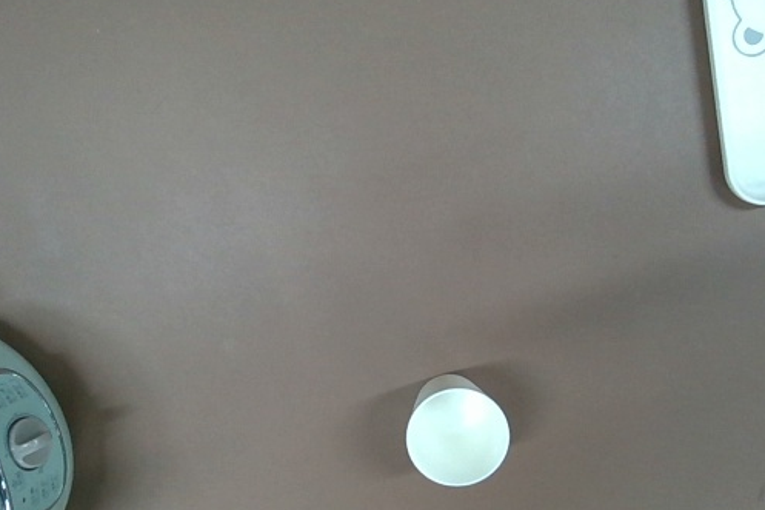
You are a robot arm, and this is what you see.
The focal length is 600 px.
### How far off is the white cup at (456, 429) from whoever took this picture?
Maybe 44.4 centimeters.

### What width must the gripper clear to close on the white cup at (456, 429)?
About 7.6 centimeters.

